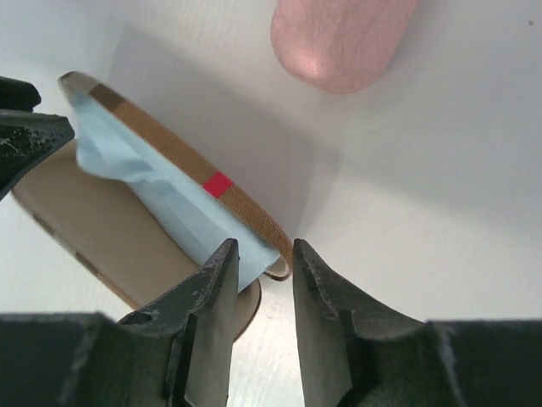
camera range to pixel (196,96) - 22.0 cm
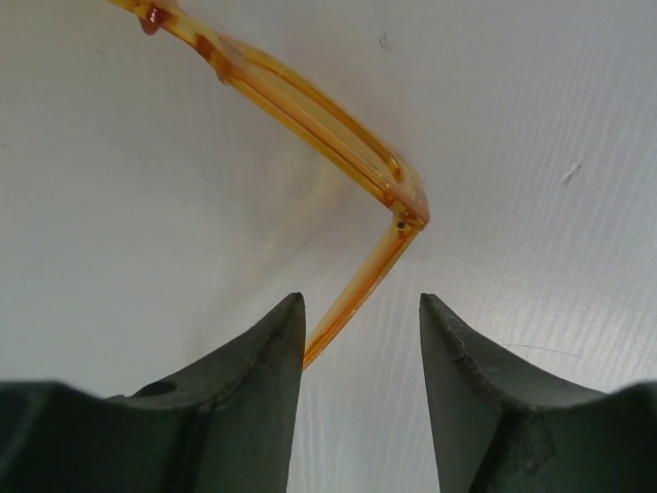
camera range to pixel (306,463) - 22.3 cm
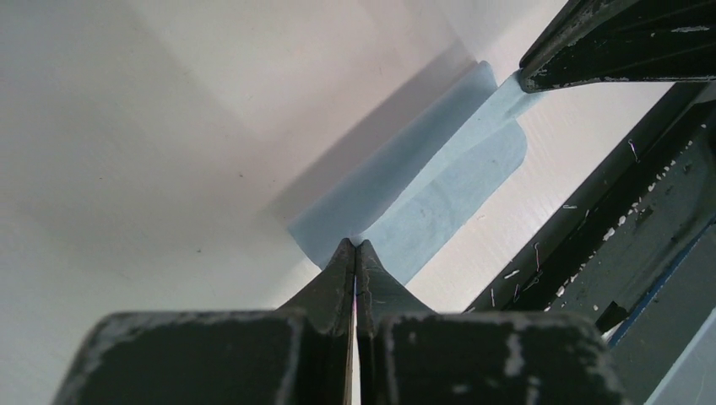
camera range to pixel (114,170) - 14.6 cm
